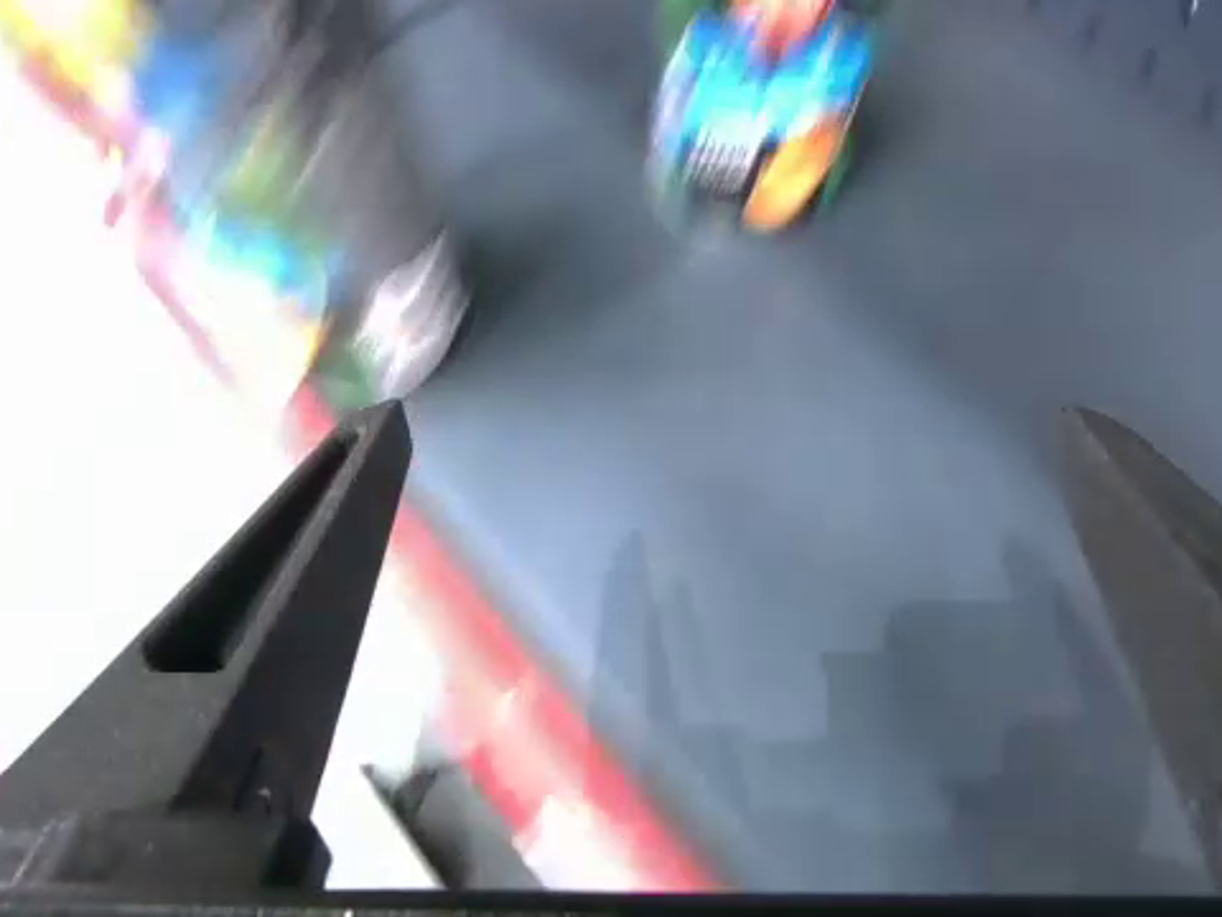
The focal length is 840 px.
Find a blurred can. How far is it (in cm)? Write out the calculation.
Position in the image: (759, 115)
Edge pixels: (652, 110), (853, 118)
Span in the image = sqrt((853 - 652)**2 + (118 - 110)**2) = 201 px
Real span ~ 6.2 cm
Depth = focal length * real span / span in the image = 840 * 6.2 / 201 = 25.9 cm
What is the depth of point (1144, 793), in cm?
19.8
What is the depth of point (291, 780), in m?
0.087
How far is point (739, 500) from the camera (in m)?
0.228
